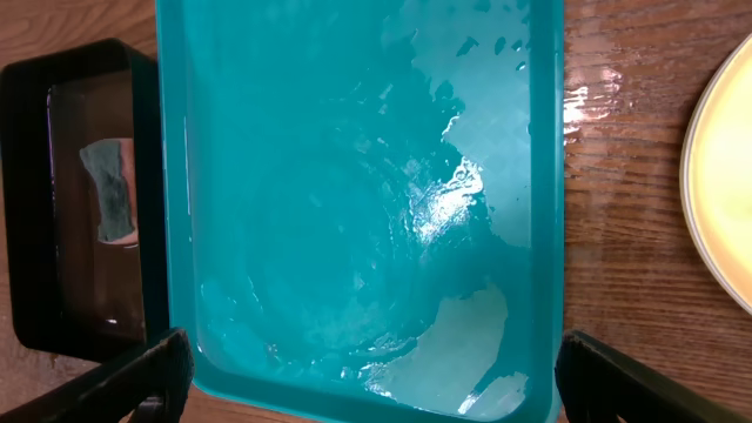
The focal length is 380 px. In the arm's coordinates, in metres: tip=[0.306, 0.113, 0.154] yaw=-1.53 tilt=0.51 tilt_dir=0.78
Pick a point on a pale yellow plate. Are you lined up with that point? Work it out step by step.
Pale yellow plate: at (719, 176)
Going straight down, the gripper lands at: (461, 252)
Gap right in the image ≈ 0.128 m
Gap up in the image ≈ 0.047 m
Image right, in the arm's axes = (cos(yaw), sin(yaw)) = (cos(-1.53), sin(-1.53)) = (0.041, -0.999)
Image up, in the arm's axes = (-sin(yaw), cos(yaw)) = (0.999, 0.041)
Move = gap right * image right + gap up * image up = 0.128 * (0.041, -0.999) + 0.047 * (0.999, 0.041) = (0.052, -0.126) m
New position = tip + move = (0.306, 0.113) + (0.052, -0.126) = (0.358, -0.013) m
Distance to move = sqrt(0.052^2 + (-0.126)^2) = 0.136 m
Lined up (within 0.02 m)? 0.136 >= 0.02, so no
